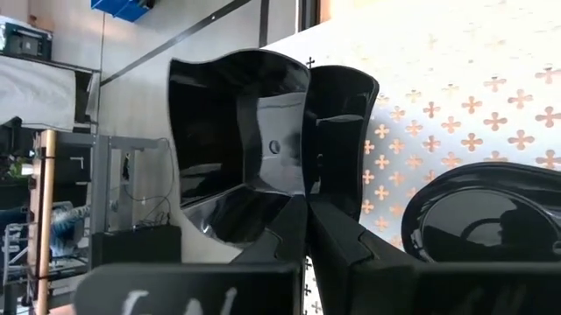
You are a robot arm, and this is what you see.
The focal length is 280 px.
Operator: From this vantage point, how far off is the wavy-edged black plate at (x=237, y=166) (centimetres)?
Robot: ~15.4 centimetres
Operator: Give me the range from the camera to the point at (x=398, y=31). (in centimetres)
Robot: ~13.6 centimetres
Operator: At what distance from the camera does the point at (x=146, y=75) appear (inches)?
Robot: ~111.6 inches
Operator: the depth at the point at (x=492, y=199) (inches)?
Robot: ~3.7 inches
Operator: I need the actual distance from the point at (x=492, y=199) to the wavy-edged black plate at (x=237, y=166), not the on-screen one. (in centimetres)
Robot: ~11.3 centimetres
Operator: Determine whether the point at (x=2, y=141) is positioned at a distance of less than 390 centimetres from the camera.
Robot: Yes
